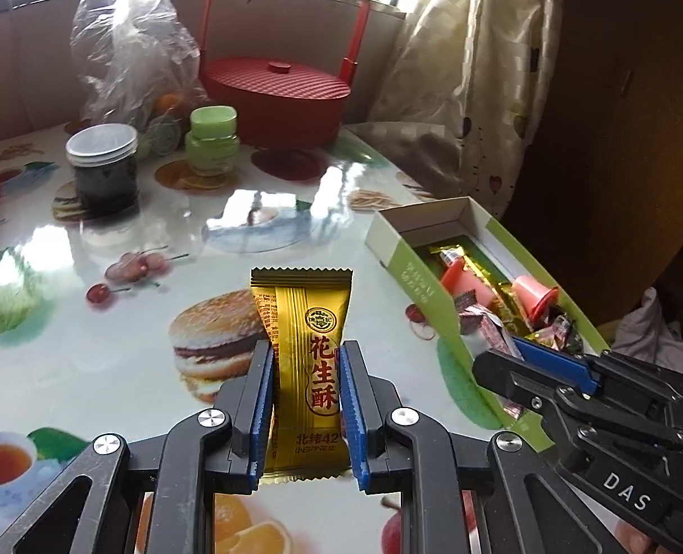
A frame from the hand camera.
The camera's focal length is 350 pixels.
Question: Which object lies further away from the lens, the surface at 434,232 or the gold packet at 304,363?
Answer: the surface at 434,232

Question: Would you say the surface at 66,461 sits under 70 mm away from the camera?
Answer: no

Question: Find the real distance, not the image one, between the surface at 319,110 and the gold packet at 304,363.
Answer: 365 mm

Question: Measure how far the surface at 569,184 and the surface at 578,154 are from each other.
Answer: 90 mm

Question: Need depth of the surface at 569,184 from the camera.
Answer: 772 mm

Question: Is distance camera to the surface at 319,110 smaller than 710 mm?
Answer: yes

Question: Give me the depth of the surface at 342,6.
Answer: 525 mm

